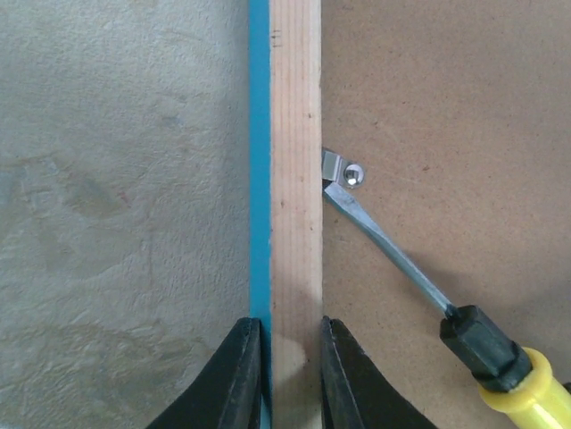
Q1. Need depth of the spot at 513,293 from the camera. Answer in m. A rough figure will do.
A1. 0.12 metres from the camera.

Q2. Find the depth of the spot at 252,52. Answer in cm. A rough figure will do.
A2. Looks like 10 centimetres.

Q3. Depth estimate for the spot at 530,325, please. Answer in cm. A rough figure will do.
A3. About 13 centimetres from the camera.

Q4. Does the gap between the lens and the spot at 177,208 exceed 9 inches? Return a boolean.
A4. false

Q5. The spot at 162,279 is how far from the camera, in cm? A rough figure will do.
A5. The spot at 162,279 sits about 9 centimetres away.

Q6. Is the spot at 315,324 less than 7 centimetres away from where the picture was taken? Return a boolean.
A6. false

